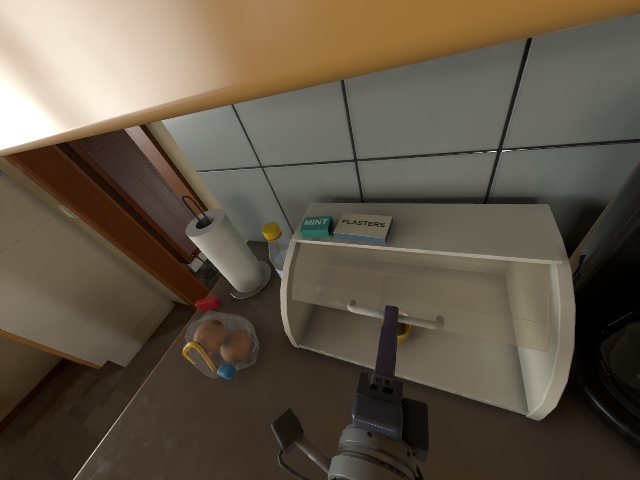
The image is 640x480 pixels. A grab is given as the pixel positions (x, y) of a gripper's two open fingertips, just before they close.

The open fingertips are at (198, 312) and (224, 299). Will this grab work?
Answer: Yes

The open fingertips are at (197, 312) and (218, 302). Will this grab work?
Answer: No

